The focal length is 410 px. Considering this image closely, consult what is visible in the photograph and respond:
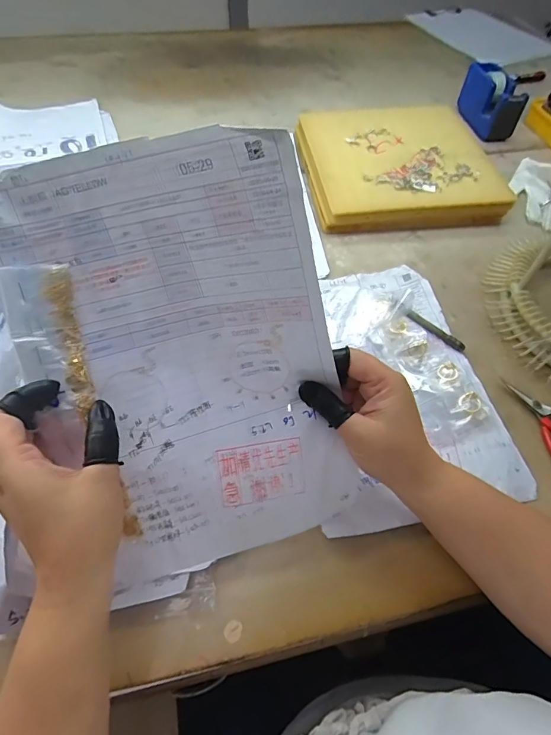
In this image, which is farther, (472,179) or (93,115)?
(93,115)

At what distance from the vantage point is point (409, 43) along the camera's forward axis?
0.97 metres

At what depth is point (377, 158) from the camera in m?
0.60

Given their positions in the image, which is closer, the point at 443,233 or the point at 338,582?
the point at 338,582

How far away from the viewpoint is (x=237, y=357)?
0.31 meters

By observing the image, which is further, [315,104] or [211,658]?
[315,104]

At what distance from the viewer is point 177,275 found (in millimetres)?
279

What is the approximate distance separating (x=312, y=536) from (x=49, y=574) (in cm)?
19.3

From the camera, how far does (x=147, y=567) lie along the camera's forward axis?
1.021 ft

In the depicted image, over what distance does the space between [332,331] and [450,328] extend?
138mm

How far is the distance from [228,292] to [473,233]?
450mm

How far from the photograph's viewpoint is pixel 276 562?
33.1 cm

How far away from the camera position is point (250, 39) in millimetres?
927

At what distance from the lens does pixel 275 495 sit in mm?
314

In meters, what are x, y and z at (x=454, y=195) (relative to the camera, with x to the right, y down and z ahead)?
(0.238, -0.229, 0.553)

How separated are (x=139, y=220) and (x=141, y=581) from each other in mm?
258

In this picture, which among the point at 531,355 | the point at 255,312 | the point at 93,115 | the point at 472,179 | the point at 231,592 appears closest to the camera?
the point at 255,312

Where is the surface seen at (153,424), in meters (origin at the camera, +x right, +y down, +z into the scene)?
(-0.088, 0.040, 0.297)

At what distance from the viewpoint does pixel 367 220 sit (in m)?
0.55

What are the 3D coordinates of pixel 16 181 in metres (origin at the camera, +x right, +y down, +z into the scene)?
(-0.157, -0.113, 0.251)

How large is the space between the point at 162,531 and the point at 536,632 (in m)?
0.28

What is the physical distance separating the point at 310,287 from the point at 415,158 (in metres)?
0.45

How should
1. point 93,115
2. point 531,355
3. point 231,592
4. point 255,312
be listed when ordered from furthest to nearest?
point 93,115
point 531,355
point 231,592
point 255,312
